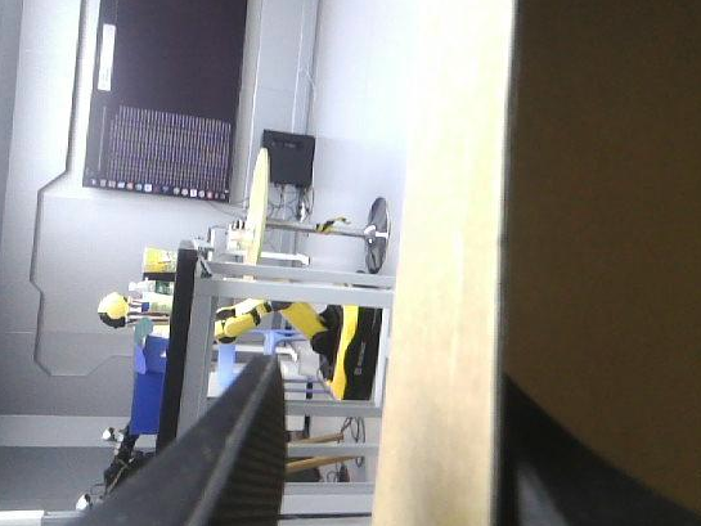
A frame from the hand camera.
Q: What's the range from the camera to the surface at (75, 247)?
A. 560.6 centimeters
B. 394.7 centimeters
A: A
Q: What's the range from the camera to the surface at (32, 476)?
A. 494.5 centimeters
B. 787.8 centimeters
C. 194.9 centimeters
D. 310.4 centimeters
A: A
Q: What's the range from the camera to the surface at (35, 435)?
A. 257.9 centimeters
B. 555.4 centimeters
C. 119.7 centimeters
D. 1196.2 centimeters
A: B
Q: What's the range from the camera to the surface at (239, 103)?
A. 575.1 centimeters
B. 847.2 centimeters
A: A
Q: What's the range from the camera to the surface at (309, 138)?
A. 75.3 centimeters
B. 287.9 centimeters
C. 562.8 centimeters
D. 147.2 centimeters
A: C
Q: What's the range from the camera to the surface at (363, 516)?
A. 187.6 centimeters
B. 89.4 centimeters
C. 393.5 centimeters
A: A
